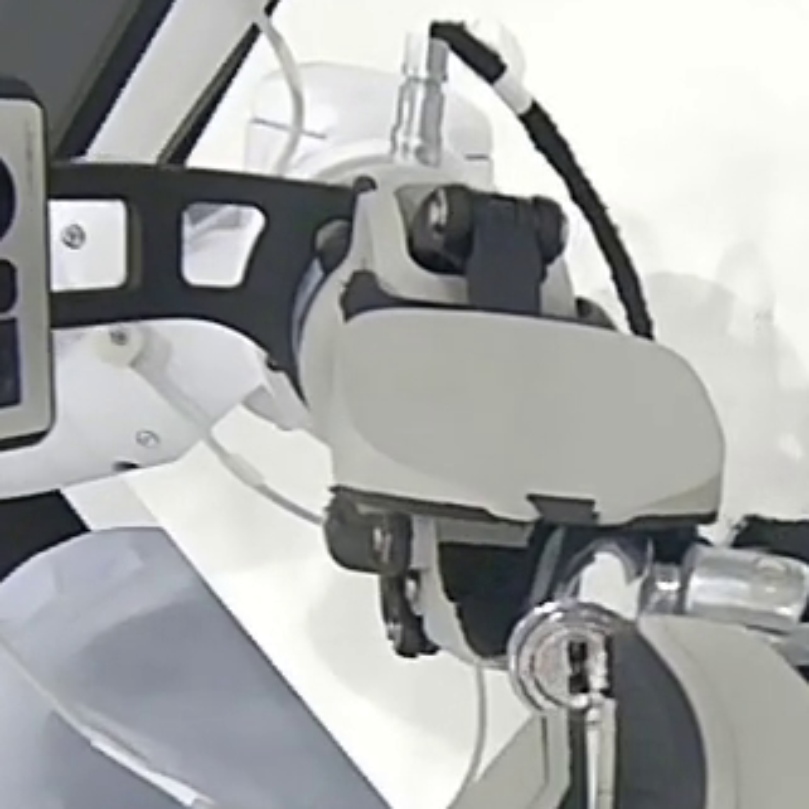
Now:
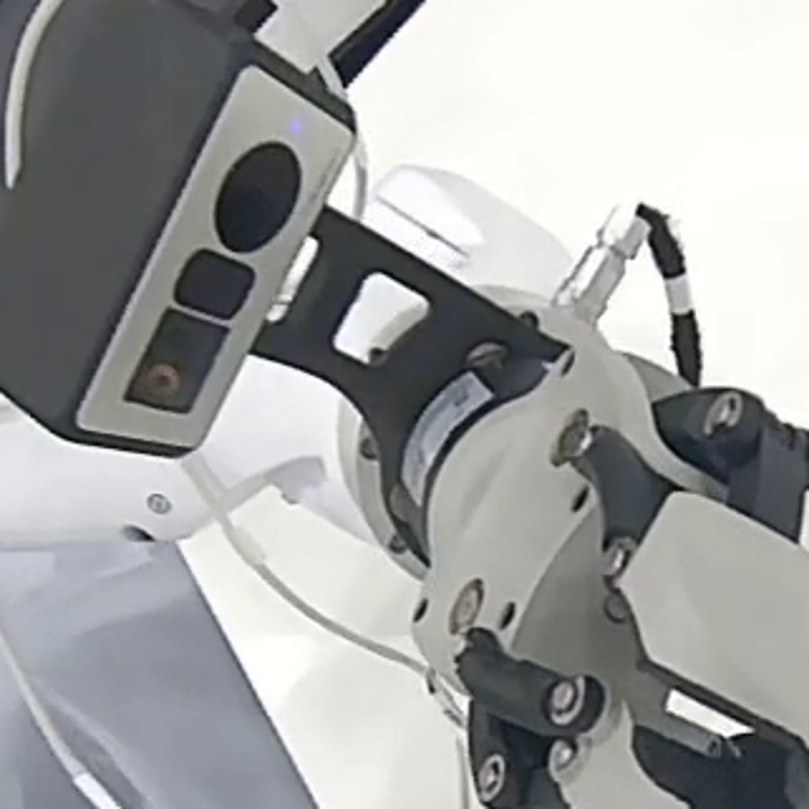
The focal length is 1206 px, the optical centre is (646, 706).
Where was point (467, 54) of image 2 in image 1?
out of view
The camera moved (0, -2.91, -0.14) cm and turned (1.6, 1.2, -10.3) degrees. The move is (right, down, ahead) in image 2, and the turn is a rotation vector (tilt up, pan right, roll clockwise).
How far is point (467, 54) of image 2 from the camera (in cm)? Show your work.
Same point in image 1: out of view, so can't triangulate
Depth ~ 53.6 cm
